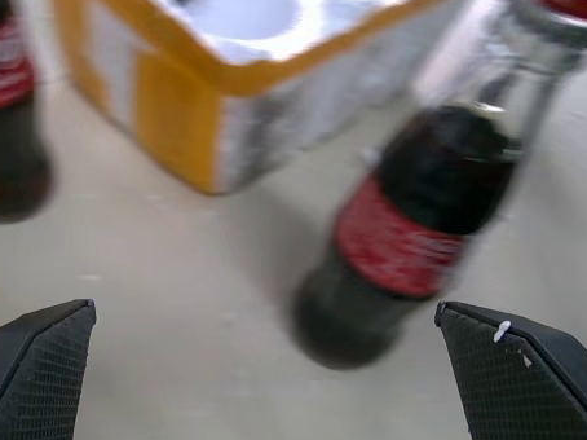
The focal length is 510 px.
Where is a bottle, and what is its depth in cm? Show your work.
Location: (436, 187)
Opposite edges: (396, 136), (498, 203)
Apparent size = sqrt((498 - 396)^2 + (203 - 136)^2) = 122 px
Actual size ≈ 4.2 cm
Depth = focal length * actual size / apparent size = 510 * 4.2 / 122 = 17.6 cm
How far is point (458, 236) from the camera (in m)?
0.180
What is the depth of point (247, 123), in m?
0.254
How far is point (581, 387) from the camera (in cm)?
6.5
